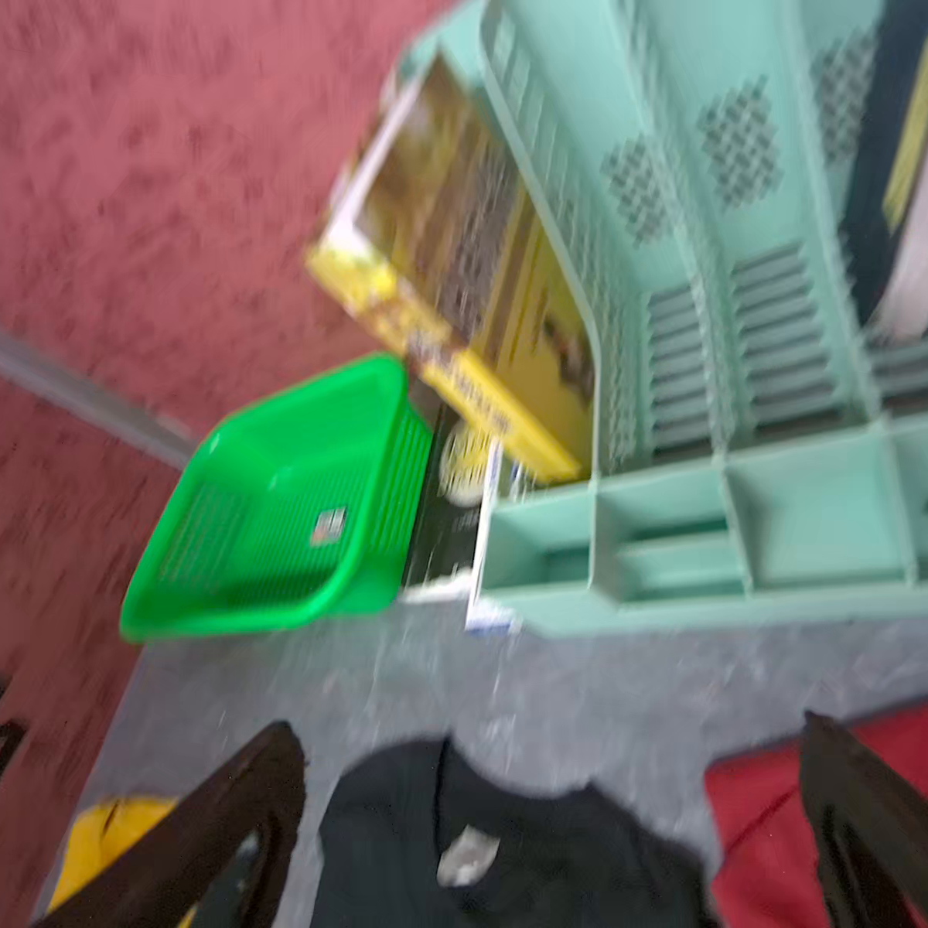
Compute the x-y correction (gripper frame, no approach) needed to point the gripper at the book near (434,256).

Left: 6.2 centimetres, then up: 5.1 centimetres

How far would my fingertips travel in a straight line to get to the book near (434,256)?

Approx. 25.7 centimetres

